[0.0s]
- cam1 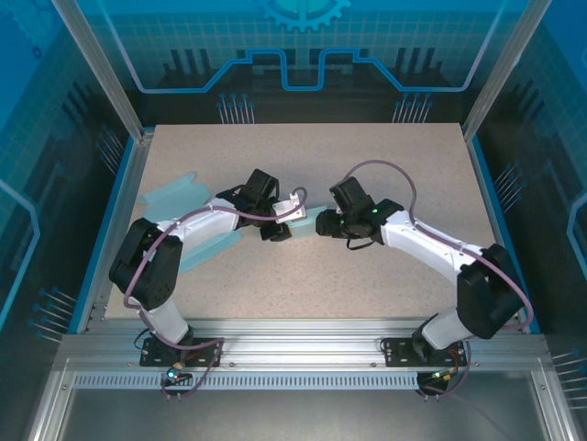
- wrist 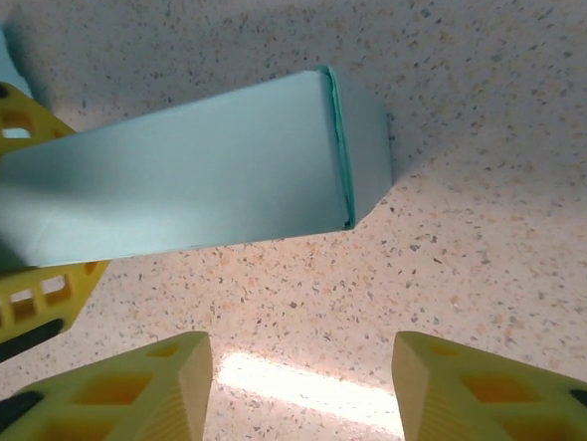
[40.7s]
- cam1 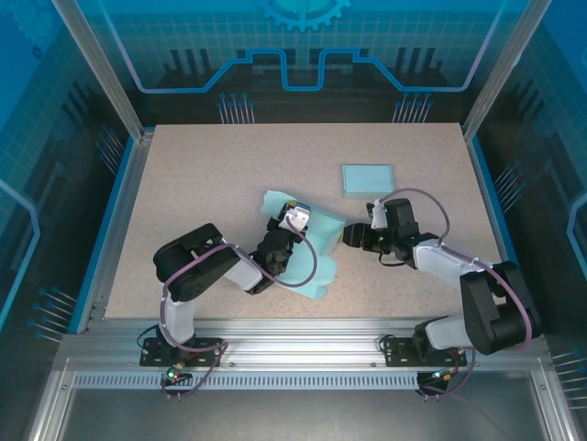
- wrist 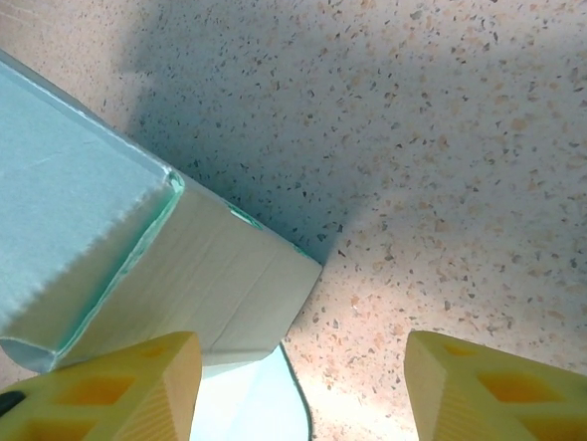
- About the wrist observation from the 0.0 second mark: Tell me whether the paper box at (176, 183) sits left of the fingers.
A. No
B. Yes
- B
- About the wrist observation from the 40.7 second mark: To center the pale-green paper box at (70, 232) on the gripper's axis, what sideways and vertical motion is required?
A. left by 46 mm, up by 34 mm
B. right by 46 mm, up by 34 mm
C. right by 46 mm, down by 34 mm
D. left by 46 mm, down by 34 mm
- A
